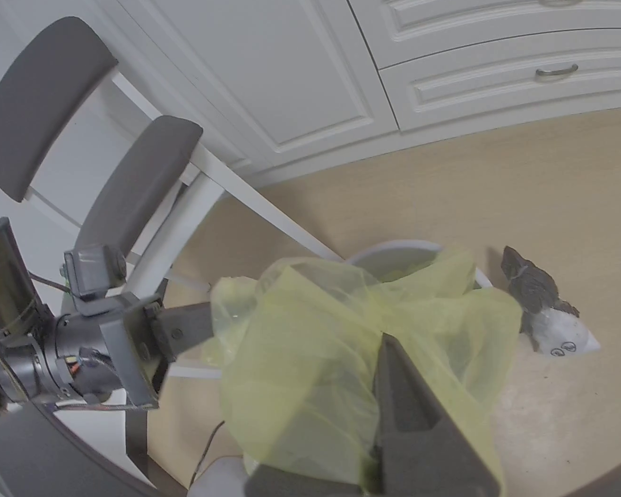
Prompt: What distance separates the spot at pixel (185,368) from the camera?
A. 42.4 centimeters B. 21.3 centimeters
Response: A.

Prompt: From where this photo was taken, how far away is the spot at pixel (452,50)?
A. 31.9 centimeters B. 15.9 centimeters C. 8.0 centimeters
Response: A.

Prompt: In the actual world, the spot at pixel (452,50) is how far from the spot at pixel (172,345)?
A. 10.8 centimeters B. 19.0 centimeters C. 33.4 centimeters D. 58.5 centimeters
Response: D.

Prompt: Is the spot at pixel (172,345) in front of the spot at pixel (302,79), as seen from the camera?
A. Yes B. No
Response: A.

Prompt: What distance is the spot at pixel (480,35) from the camera at?
A. 53.7 centimeters B. 27.3 centimeters
Response: B.

Prompt: I want to know how far the spot at pixel (508,224) is from the camera.
A. 39.8 centimeters B. 25.6 centimeters
Response: A.

Prompt: Please tell me the depth of the spot at pixel (314,239) as seen from the camera.
A. 49.1 centimeters B. 350.9 centimeters C. 94.5 centimeters D. 182.1 centimeters
Response: A.

Prompt: how far between the spot at pixel (508,224) and the spot at pixel (185,368)
A. 148.6 centimeters B. 69.0 centimeters
Response: B.

